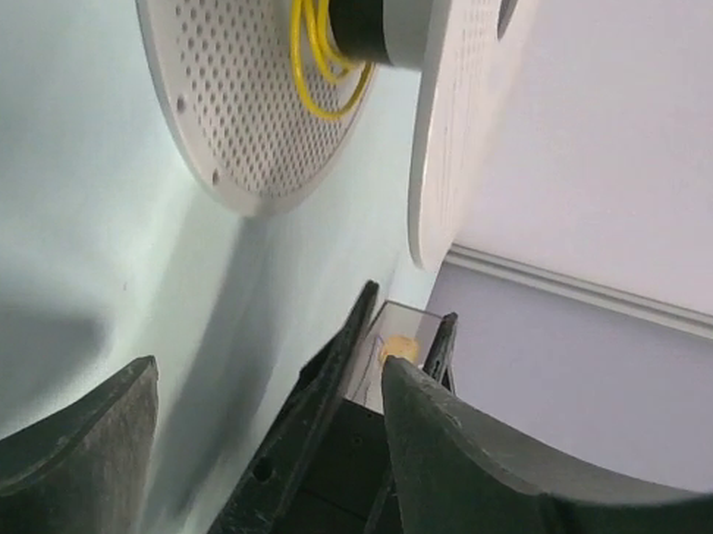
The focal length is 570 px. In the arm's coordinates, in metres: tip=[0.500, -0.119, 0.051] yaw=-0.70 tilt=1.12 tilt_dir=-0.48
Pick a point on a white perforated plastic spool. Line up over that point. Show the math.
White perforated plastic spool: pixel (214, 2)
Going straight down, the gripper lands at: (144, 324)
Error right in the image ≈ 0.043 m
Error up in the image ≈ 0.075 m
Image right, in the arm's axes = (cos(yaw), sin(yaw)) = (cos(-0.70), sin(-0.70)) = (0.765, -0.644)
Image up, in the arm's axes = (-sin(yaw), cos(yaw)) = (0.644, 0.765)
Move = error right · image right + error up · image up = 0.043 · (0.765, -0.644) + 0.075 · (0.644, 0.765) = (0.081, 0.030) m
Target = tip + move = (0.500, -0.119) + (0.081, 0.030) = (0.581, -0.089) m
Distance to move = √(0.081² + 0.030²) = 0.086 m
Lined up before moving (within 0.02 m)? 0.086 ≥ 0.02, so no
